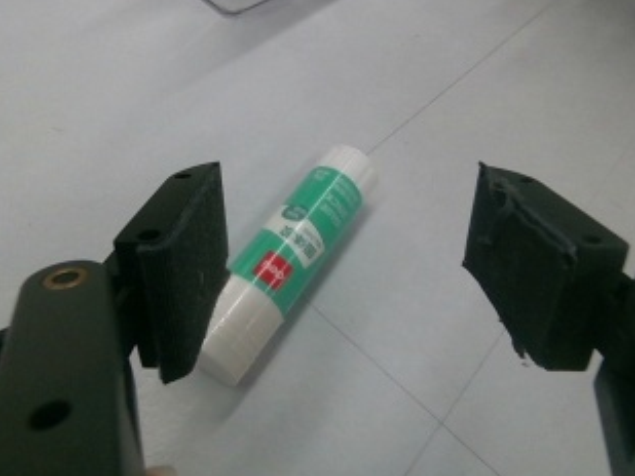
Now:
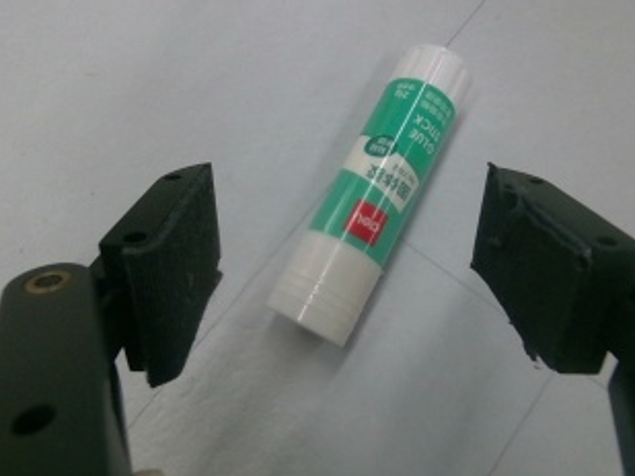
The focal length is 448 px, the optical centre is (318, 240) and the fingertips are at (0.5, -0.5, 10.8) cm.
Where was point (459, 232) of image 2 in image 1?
[359, 302]
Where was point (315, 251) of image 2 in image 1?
[229, 289]
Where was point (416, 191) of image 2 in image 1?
[321, 256]
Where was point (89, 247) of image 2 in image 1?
[12, 271]
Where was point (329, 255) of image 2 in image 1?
[239, 294]
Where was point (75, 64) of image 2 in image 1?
[45, 119]
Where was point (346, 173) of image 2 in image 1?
[265, 231]
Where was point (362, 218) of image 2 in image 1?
[271, 266]
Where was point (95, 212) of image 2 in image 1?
[27, 241]
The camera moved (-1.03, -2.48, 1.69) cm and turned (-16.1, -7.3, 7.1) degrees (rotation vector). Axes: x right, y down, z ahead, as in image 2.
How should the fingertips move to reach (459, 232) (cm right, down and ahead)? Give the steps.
Same point in image 1: (359, 302)
Lens distortion: small
With the camera's turn undone = (359, 302) rotated by (16.1, 7.3, -7.1) degrees = (418, 166)
Parallax in y = 166 − 232 = -66 px
Pixels from centre = 166 − 240 = -74 px
Depth = (focal length × move down − pixels from centre × move ahead) ÷ parallax = (448 × (-2.48) − (-74) × 1.69) ÷ (-66) = (-1111.04 − (-125.06)) ÷ (-66) = -985.98 ÷ (-66) = 14.9 cm
Right of the camera = (x − centre x) × depth ÷ focal length = (459 − 318) × 14.9 ÷ 448 = 4.7 cm
Down from the camera = (y − centre y) × depth ÷ focal length = (232 − 240) × 14.9 ÷ 448 = -0.3 cm
Offset = (right, down, depth) − fingertips = (4.7, -0.3, 14.9) − (0.5, -0.5, 10.8) = (4.2, 0.2, 4.1) cm
Between the fingers? no
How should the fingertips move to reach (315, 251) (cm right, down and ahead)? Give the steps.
Same point in image 1: (229, 289)
Lens distortion: small
With the camera's turn undone = (229, 289) rotated by (16.1, 7.3, -7.1) degrees = (286, 170)
Parallax in y = 170 − 251 = -81 px
Pixels from centre = 170 − 240 = -70 px
Depth = (focal length × move down − pixels from centre × move ahead) ÷ parallax = (448 × (-2.48) − (-70) × 1.69) ÷ (-81) = (-1111.04 − (-118.3)) ÷ (-81) = -992.74 ÷ (-81) = 12.3 cm
Right of the camera = (x − centre x) × depth ÷ focal length = (315 − 318) × 12.3 ÷ 448 = -0.1 cm
Down from the camera = (y − centre y) × depth ÷ focal length = (251 − 240) × 12.3 ÷ 448 = 0.3 cm
Offset = (right, down, depth) − fingertips = (-0.1, 0.3, 12.3) − (0.5, -0.5, 10.8) = (-0.6, 0.8, 1.5) cm
Between the fingers? maybe
